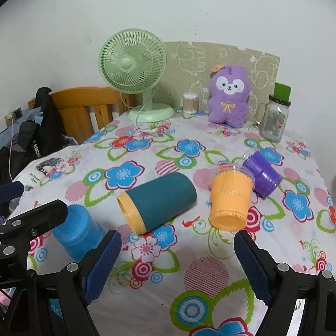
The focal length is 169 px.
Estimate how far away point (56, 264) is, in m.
0.192
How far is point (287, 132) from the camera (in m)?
0.529
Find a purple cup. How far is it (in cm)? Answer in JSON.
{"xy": [262, 175], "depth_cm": 26.8}
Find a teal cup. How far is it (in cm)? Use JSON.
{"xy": [160, 197], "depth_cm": 22.8}
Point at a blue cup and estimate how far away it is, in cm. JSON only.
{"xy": [77, 233], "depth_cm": 15.4}
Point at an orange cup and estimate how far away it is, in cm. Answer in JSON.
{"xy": [229, 198], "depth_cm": 22.2}
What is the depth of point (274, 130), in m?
0.428
